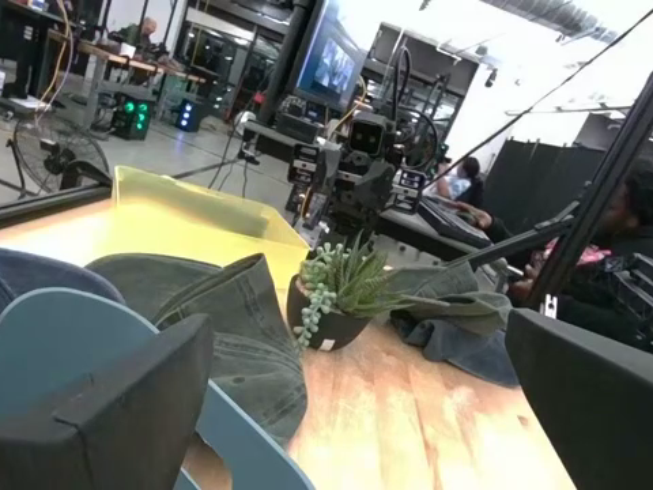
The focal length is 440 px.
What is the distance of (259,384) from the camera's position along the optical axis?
14.15 inches

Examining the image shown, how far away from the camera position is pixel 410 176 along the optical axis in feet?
2.022

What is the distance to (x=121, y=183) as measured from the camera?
0.628m

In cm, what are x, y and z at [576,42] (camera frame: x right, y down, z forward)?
(273.3, -221.4, 488.7)

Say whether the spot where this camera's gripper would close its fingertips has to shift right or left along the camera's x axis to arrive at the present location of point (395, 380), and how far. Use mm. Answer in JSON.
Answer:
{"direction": "right", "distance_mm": 71}

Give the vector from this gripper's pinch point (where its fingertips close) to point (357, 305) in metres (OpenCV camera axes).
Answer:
(0.025, 0.043, 0.353)

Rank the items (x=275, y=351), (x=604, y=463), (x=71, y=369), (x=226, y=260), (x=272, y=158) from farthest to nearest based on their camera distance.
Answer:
(x=272, y=158) → (x=226, y=260) → (x=275, y=351) → (x=71, y=369) → (x=604, y=463)

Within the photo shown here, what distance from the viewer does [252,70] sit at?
527.9 centimetres

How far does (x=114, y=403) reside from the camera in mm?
64

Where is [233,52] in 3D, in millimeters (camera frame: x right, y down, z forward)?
(-1111, -2288, 5211)

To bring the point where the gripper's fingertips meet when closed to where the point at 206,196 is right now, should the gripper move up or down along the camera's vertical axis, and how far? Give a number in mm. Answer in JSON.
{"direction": "up", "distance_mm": 97}

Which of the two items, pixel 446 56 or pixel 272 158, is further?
pixel 446 56

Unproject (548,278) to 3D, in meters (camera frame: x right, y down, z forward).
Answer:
(0.380, 0.057, 0.761)

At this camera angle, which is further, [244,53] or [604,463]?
[244,53]

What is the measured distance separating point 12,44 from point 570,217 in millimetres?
5026

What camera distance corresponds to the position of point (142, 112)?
4.837 metres

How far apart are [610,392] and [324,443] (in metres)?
0.321

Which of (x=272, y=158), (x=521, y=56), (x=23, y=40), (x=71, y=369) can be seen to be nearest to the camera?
(x=71, y=369)

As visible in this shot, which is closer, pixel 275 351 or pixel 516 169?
pixel 275 351

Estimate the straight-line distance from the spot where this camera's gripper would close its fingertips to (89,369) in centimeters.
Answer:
16.1

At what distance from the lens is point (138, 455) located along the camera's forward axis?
71 mm

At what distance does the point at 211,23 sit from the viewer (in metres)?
5.104

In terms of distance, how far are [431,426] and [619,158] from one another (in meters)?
0.545

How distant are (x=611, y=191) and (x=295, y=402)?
2.079ft

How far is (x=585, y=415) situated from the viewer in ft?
0.262

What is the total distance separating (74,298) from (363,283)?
0.301 metres

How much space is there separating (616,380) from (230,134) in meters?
5.717
